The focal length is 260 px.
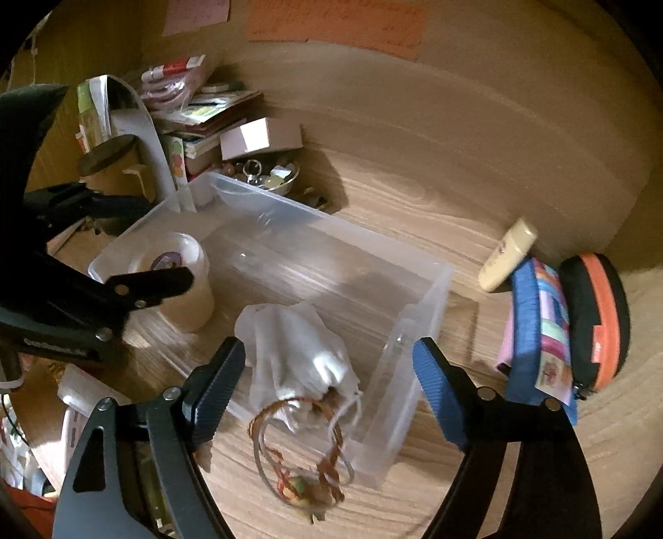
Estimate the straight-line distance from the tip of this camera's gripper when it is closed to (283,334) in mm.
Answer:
38

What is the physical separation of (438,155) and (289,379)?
258mm

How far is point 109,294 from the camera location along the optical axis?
0.08 meters

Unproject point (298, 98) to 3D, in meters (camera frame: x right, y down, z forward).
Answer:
(-0.034, -0.210, 0.251)

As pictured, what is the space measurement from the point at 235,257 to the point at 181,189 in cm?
9.4

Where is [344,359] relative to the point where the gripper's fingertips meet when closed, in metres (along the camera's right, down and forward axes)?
(0.009, 0.014, 0.020)

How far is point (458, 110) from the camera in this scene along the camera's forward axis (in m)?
0.19

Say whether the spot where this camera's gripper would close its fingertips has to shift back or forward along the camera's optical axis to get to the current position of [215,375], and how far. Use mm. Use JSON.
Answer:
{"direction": "back", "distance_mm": 50}

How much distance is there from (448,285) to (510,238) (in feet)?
0.44

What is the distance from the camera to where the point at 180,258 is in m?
0.17

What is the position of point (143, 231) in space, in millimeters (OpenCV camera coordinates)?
(-167, -40, 187)

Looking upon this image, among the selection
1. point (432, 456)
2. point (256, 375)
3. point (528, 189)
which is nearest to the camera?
point (256, 375)

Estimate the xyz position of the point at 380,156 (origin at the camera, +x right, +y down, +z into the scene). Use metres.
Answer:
(0.061, -0.138, 0.269)

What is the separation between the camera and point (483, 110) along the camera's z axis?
17.9cm

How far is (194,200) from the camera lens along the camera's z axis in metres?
0.23

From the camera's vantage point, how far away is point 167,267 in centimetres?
16.7

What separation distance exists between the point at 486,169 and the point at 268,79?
27.7cm

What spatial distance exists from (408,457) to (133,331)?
0.889 feet

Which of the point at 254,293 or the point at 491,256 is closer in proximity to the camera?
the point at 254,293

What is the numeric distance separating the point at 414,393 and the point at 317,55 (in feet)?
1.05

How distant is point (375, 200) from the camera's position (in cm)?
31.2

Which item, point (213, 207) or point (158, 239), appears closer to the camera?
point (158, 239)

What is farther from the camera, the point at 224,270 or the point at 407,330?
the point at 224,270

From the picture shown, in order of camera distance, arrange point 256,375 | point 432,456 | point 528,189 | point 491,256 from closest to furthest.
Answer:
point 256,375 < point 432,456 < point 528,189 < point 491,256

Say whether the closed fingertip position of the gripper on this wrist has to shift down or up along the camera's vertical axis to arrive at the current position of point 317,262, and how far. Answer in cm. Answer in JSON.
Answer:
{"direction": "up", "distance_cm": 5.0}

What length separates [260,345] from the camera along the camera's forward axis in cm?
14.6

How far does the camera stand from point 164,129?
208mm
